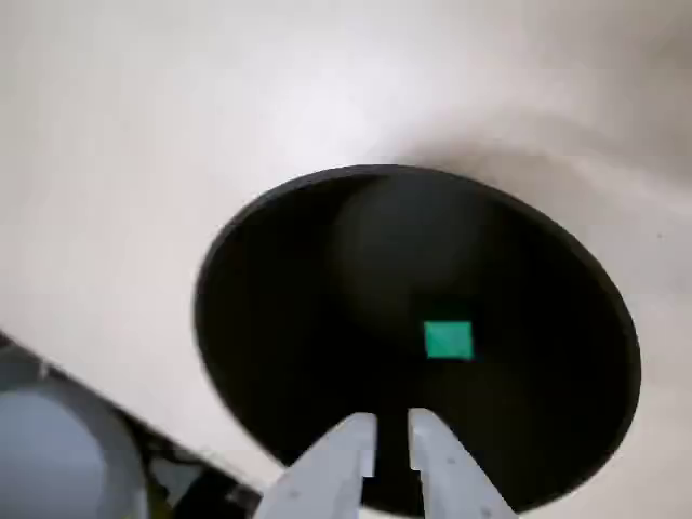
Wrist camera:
- estimated depth of point (355, 316) (centimetres): 24
- depth reading for point (490, 210) (centimetres): 19
- point-to-point distance point (355, 316)–point (396, 258) (centimetres): 5
- sensor-to-point (396, 258) distance (centimetres): 22
- point (334, 236) distance from viewpoint (centimetres): 22
- depth at point (334, 220) (centimetres): 22
- distance between point (401, 242) and point (334, 220) (centimetres): 4
